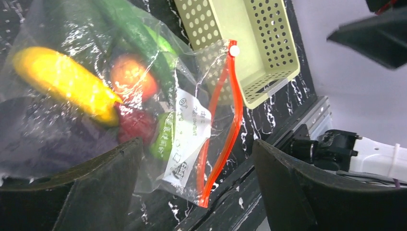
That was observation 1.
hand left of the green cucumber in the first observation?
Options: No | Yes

No

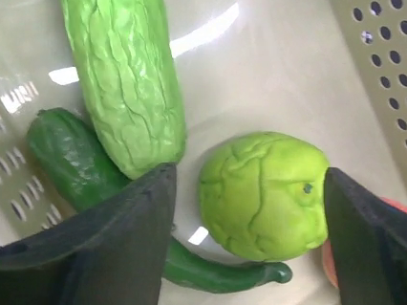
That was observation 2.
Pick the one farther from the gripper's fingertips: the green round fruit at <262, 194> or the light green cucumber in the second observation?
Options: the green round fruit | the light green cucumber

the light green cucumber

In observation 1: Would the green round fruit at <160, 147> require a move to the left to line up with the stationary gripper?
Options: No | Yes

No

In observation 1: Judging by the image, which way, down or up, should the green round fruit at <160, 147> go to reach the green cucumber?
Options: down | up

up

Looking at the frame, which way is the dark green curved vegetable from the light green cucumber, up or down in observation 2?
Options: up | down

down

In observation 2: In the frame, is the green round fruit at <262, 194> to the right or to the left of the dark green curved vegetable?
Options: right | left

right

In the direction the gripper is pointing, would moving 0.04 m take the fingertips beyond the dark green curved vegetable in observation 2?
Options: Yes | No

Yes

